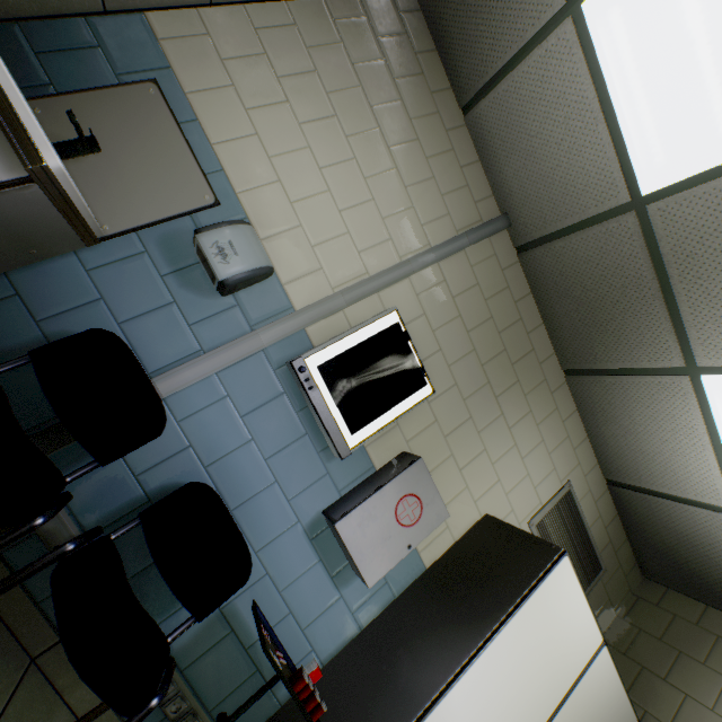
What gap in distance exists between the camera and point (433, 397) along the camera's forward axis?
227 cm

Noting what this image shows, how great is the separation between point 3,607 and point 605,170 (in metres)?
3.37

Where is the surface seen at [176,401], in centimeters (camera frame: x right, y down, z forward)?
(-85, 18, 167)

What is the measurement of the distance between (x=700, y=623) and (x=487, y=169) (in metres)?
3.62

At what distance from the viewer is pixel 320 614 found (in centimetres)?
191

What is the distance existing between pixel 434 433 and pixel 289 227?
1.48m

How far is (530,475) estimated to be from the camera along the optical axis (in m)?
2.60

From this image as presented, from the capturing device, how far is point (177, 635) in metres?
1.36

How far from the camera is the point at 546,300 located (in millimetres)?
2605

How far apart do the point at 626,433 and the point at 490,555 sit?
1.42 m

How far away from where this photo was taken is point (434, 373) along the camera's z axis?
228 centimetres

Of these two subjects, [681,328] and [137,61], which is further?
[681,328]

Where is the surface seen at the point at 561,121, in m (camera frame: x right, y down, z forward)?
(1.11, -1.33, 2.01)

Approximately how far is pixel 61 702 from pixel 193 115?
2579mm

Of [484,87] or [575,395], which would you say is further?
[575,395]

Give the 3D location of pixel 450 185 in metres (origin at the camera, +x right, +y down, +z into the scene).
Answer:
(0.60, -1.17, 2.40)

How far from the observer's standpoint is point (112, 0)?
1570mm

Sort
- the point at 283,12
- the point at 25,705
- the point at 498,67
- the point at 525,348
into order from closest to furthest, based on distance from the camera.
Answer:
the point at 25,705 → the point at 283,12 → the point at 498,67 → the point at 525,348

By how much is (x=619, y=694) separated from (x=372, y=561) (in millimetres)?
1600

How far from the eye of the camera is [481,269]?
248 cm

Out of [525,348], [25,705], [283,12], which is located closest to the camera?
[25,705]

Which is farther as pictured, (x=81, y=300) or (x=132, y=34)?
(x=132, y=34)

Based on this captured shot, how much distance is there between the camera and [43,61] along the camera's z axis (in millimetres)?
1510
